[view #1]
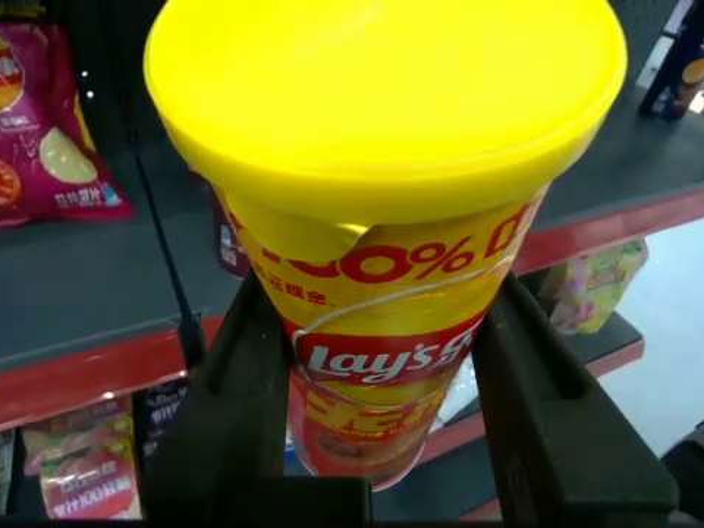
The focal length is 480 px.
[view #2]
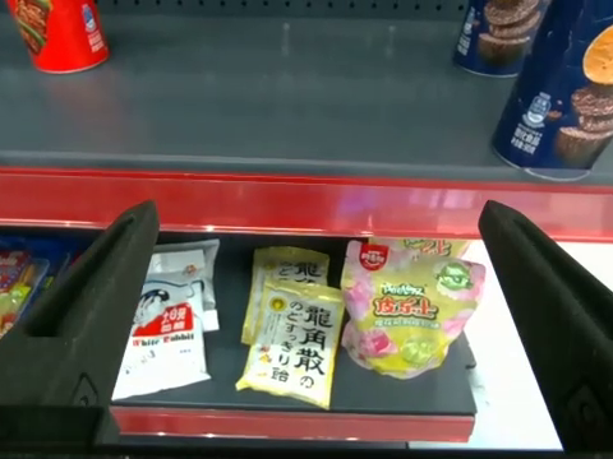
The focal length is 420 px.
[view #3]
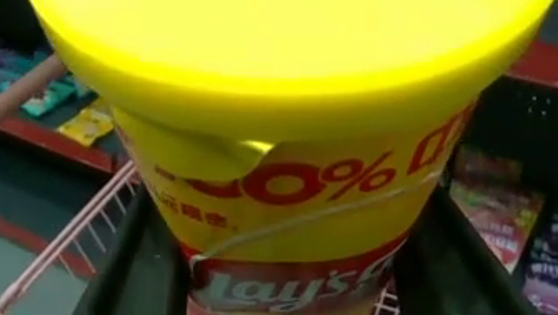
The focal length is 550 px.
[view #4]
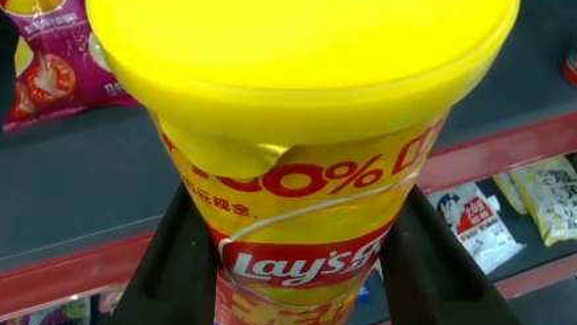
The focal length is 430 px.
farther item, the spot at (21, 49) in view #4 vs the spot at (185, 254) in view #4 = the spot at (21, 49) in view #4
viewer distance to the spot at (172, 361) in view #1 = 341 millimetres
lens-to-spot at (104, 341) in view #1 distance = 325 millimetres
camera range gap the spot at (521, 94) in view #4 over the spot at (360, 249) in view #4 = 313 millimetres
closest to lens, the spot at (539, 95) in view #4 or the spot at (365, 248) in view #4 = the spot at (365, 248) in view #4
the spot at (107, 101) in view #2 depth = 322 millimetres
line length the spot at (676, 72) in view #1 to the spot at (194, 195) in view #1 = 729 millimetres
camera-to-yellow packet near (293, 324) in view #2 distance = 641 millimetres
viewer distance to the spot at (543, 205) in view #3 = 954 millimetres
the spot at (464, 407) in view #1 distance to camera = 799 millimetres
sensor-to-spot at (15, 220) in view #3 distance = 1569 millimetres
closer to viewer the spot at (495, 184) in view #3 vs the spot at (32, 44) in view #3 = the spot at (495, 184) in view #3
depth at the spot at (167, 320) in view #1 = 344 millimetres
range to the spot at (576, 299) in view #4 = 1105 millimetres
